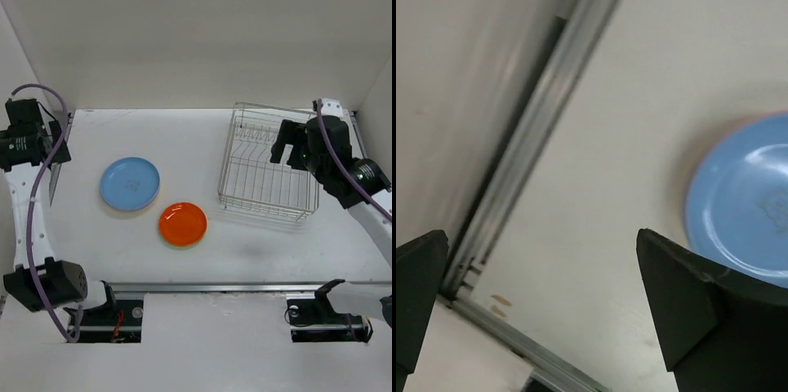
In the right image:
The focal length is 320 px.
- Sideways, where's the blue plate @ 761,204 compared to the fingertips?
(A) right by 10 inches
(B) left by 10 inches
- A
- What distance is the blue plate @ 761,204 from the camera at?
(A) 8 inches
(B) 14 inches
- B
